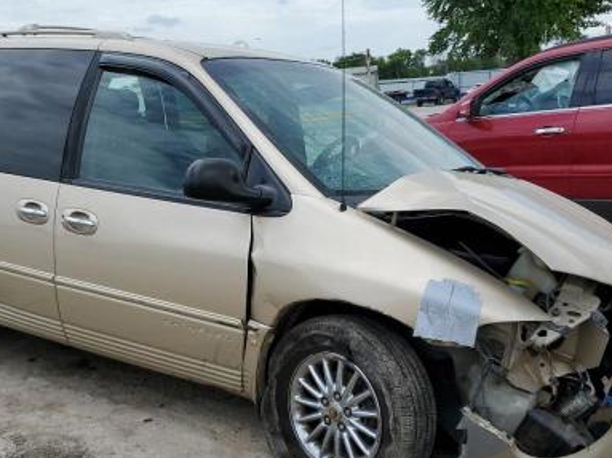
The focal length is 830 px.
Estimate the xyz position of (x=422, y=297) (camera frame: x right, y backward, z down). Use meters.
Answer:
(0.41, -2.96, 0.25)

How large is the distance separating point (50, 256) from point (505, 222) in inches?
85.6

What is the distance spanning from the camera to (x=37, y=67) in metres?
4.25

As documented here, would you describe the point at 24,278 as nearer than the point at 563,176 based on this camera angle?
Yes

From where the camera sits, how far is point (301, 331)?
3306 mm

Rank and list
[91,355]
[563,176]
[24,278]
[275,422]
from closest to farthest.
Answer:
[275,422], [24,278], [91,355], [563,176]

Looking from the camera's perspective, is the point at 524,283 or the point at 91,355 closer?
the point at 524,283

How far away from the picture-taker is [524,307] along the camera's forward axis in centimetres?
293

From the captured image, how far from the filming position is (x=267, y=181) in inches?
135

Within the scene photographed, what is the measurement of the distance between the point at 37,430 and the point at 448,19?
1233 inches

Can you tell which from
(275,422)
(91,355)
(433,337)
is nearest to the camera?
(433,337)

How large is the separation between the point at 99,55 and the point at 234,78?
0.75 meters

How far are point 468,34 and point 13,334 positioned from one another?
2873 cm

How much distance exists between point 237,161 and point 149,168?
49cm

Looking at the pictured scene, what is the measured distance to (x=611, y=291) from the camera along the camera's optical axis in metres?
3.31

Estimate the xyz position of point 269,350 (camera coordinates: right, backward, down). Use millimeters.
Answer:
(-155, -3470, 513)

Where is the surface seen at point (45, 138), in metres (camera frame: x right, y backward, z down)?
(-1.29, -4.07, -0.45)

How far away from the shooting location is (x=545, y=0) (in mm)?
29625

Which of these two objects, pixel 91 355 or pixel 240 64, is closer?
pixel 240 64

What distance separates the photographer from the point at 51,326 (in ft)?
13.6

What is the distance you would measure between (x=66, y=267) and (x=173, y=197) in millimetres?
708

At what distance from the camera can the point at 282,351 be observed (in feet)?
11.0

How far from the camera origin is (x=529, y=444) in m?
2.95
